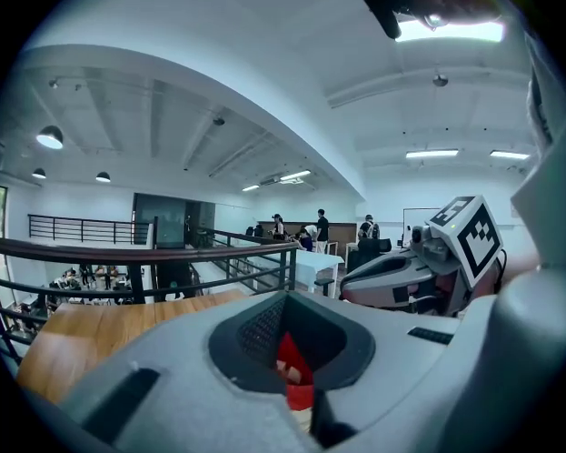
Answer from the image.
1. which one closer to camera, the point at 339,166 or the point at 305,245?
point at 339,166
2. which one closer to camera, the point at 254,256 or the point at 362,256?
point at 254,256
3. which one closer to camera, the point at 211,277 or the point at 340,239?
point at 211,277
4. Could you tell me how far apart the point at 362,256 and the point at 340,239 really are? Answer in centimeters. A rough figure will do. Leave out the unit.
378
5. how far away is the point at 256,256 from the camera in this shot
Answer in centimeters. A rough figure will do. Leave out the unit.
110
6. Give an estimate of the distance between the point at 339,166 and the point at 211,277. Answer in centimeters. A rough figure will do. Leave out the unit.
346
7. how far away is the point at 256,256 from the point at 305,245
Answer in centimeters. A rough figure will do. Leave out the unit.
229
